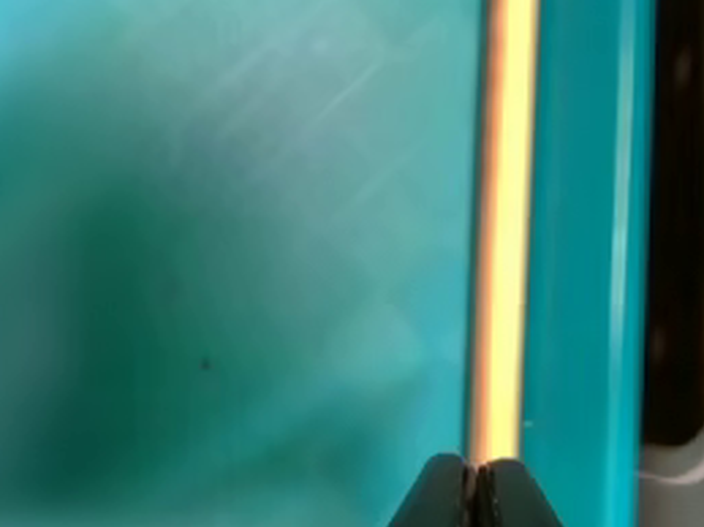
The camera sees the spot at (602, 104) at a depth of 0.13 meters.
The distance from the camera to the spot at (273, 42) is 0.13 meters.
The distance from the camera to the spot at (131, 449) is 0.13 meters.
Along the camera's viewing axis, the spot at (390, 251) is 0.14 meters out.
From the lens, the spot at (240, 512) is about 0.13 meters away.
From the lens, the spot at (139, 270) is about 0.13 meters away.
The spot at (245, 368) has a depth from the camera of 0.13 meters.
